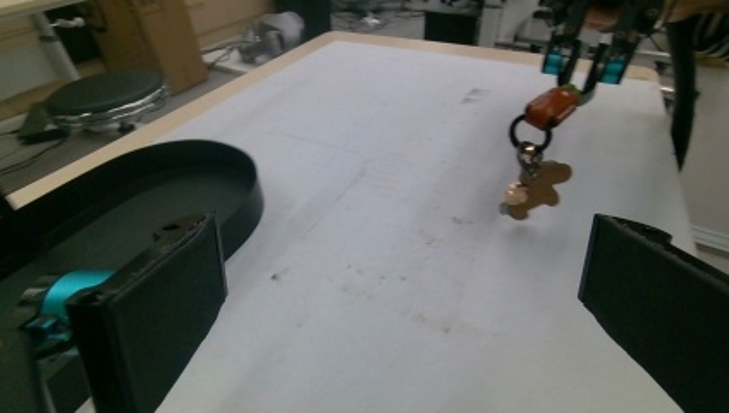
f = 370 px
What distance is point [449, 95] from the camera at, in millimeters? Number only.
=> 486
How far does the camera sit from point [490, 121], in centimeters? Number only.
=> 42.8
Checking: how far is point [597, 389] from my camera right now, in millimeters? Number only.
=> 195
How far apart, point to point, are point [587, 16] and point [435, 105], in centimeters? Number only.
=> 19.6
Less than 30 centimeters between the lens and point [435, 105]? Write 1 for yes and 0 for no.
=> 0
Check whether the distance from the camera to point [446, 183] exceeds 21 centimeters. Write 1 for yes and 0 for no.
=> 1
